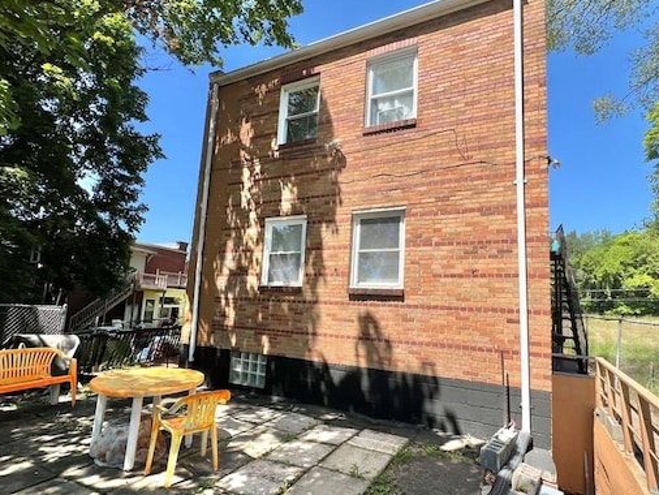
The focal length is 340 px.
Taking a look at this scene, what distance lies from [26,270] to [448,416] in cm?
1433

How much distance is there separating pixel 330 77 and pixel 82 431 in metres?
6.86

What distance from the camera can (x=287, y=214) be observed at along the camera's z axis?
6901 millimetres

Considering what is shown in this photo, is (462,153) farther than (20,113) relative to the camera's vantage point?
No

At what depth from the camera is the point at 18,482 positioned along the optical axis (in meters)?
3.42

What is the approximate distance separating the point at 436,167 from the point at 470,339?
8.95 ft

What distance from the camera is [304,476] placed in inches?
136

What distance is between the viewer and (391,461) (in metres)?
3.75

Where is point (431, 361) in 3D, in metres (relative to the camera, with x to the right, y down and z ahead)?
(1.57, 1.72, 4.97)

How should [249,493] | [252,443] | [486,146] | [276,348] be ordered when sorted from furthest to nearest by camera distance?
1. [276,348]
2. [486,146]
3. [252,443]
4. [249,493]

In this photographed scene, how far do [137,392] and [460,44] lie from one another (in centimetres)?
659

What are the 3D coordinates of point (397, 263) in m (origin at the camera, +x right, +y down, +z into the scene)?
(1.18, 0.28, 5.64)

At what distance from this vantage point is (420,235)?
5414mm

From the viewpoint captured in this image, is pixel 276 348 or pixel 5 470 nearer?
pixel 5 470

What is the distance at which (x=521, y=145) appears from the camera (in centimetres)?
474

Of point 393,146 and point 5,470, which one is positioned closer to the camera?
point 5,470

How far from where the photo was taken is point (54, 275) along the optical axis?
607 inches

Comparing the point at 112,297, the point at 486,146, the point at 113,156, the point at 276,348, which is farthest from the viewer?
the point at 112,297

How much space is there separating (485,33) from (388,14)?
1.77 m

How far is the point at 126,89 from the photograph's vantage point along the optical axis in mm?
15443

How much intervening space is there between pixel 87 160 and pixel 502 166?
54.3 feet

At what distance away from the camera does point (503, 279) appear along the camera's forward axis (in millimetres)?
4626

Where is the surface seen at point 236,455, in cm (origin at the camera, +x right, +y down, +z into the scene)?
(-104, 239, 398)
